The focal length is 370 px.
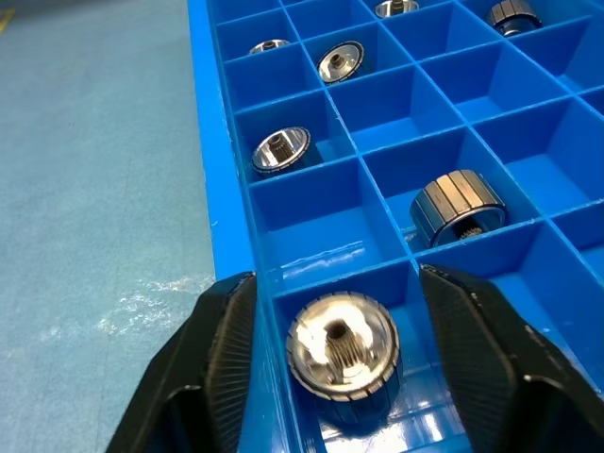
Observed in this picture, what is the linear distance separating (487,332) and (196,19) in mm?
219

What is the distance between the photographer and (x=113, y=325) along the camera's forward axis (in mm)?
167

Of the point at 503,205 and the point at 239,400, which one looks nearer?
the point at 239,400

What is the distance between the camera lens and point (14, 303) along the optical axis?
7.16 inches

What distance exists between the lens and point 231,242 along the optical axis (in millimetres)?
118

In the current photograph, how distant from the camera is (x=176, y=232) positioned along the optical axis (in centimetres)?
19.3

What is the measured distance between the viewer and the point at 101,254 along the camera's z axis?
0.192 meters

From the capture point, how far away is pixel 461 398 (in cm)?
7.9

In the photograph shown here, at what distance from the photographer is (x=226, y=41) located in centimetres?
22.9

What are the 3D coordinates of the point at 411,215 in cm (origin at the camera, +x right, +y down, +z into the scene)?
(4.6, -0.6, 15.5)

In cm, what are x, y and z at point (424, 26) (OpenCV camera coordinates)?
(7.5, -12.5, 22.4)

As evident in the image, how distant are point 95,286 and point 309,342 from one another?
0.416 ft

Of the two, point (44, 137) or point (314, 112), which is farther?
point (44, 137)

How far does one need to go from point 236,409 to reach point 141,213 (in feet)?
0.512

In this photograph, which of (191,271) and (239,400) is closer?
(239,400)

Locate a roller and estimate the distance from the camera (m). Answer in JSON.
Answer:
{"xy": [343, 355], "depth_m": 0.104}

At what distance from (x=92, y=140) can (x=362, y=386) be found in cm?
24.4

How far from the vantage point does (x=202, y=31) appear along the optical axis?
0.655 ft
